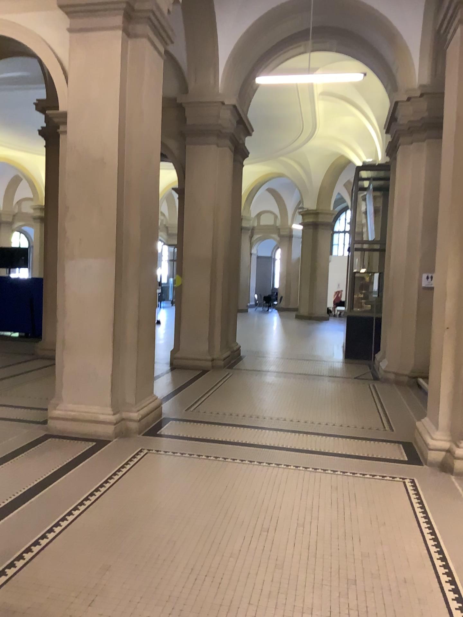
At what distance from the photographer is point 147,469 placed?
415 cm

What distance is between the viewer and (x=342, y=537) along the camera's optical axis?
319 cm

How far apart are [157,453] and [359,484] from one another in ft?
5.71

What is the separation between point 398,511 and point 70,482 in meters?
2.39

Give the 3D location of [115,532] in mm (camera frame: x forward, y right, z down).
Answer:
(3139, -702, 1413)

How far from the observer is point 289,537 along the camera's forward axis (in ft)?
10.4

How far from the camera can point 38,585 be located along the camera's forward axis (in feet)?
8.45

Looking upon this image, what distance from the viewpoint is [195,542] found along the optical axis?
3062 mm

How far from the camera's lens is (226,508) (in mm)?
3523

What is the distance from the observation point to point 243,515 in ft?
11.2

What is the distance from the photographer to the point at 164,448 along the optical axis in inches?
183

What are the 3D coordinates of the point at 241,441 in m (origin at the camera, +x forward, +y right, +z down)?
(4.89, 0.10, 1.33)

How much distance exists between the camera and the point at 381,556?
2.99 metres

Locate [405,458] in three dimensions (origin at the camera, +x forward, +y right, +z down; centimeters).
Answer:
(470, 160, 143)
